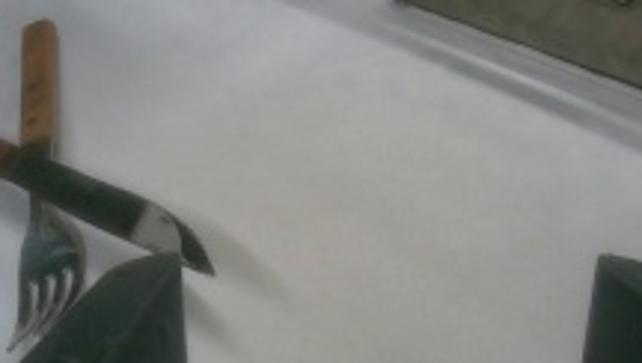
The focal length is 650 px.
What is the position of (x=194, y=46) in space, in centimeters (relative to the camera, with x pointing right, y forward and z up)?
(-5.8, 30.3, 6.1)

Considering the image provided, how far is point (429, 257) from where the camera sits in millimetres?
198

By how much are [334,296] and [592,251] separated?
0.078 meters

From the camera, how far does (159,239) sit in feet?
0.696

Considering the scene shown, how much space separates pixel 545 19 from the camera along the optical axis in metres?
0.235

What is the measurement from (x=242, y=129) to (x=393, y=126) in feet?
0.196

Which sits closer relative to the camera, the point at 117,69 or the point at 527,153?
the point at 527,153

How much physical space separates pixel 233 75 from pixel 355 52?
0.053 meters

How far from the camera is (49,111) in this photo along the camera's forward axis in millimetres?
277

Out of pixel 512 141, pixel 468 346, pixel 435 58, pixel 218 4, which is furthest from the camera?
pixel 218 4

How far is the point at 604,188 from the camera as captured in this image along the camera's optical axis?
202 millimetres

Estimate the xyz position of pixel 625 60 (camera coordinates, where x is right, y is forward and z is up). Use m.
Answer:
(0.102, 0.221, 0.040)

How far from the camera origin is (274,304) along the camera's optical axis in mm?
197

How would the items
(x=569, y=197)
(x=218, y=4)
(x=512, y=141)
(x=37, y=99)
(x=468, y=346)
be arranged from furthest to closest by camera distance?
(x=218, y=4) > (x=37, y=99) > (x=512, y=141) > (x=569, y=197) > (x=468, y=346)

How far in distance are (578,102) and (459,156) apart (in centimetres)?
4.7

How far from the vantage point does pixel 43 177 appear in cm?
23.9

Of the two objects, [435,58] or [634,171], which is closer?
[634,171]

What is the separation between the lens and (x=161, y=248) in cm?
21.2

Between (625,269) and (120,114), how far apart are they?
231mm

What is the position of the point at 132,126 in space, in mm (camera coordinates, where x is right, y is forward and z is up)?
(-78, 272, 22)

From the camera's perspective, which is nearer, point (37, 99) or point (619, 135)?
point (619, 135)

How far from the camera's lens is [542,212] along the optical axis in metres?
0.201

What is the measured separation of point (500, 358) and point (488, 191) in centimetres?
6.0
